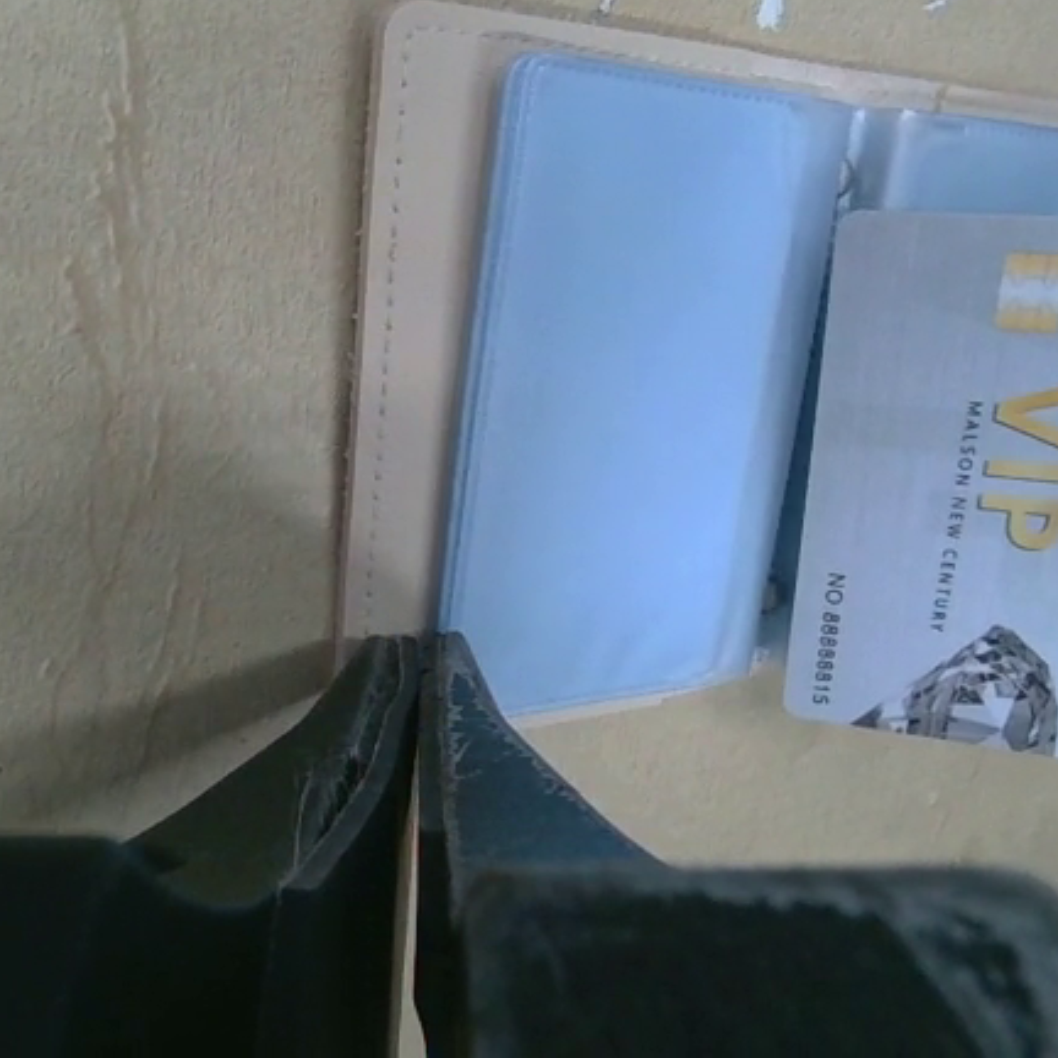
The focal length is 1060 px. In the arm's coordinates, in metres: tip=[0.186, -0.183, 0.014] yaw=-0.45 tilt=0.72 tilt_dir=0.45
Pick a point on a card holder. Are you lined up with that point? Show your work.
Card holder: pixel (662, 187)
Going straight down, the gripper lands at: (396, 638)
Error right in the image ≈ 0.038 m
Error up in the image ≈ 0.064 m
Image right, in the arm's axes = (cos(yaw), sin(yaw)) = (cos(-0.45), sin(-0.45)) = (0.900, -0.435)
Image up, in the arm's axes = (-sin(yaw), cos(yaw)) = (0.435, 0.900)
Move = error right × image right + error up × image up = 0.038 × (0.900, -0.435) + 0.064 × (0.435, 0.900) = (0.062, 0.041) m
New position = tip + move = (0.186, -0.183) + (0.062, 0.041) = (0.248, -0.142) m
Distance to move = √(0.062² + 0.041²) = 0.074 m
Lined up (within 0.02 m)? 0.074 ≥ 0.02, so no
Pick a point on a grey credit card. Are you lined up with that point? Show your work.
Grey credit card: pixel (1032, 334)
Going straight down, the gripper lands at: (396, 638)
Error right in the image ≈ 0.085 m
Error up in the image ≈ 0.043 m
Image right, in the arm's axes = (cos(yaw), sin(yaw)) = (cos(-0.45), sin(-0.45)) = (0.900, -0.435)
Image up, in the arm's axes = (-sin(yaw), cos(yaw)) = (0.435, 0.900)
Move = error right × image right + error up × image up = 0.085 × (0.900, -0.435) + 0.043 × (0.435, 0.900) = (0.095, 0.002) m
New position = tip + move = (0.186, -0.183) + (0.095, 0.002) = (0.281, -0.181) m
Distance to move = √(0.095² + 0.002²) = 0.095 m
Lined up (within 0.02 m)? 0.095 ≥ 0.02, so no
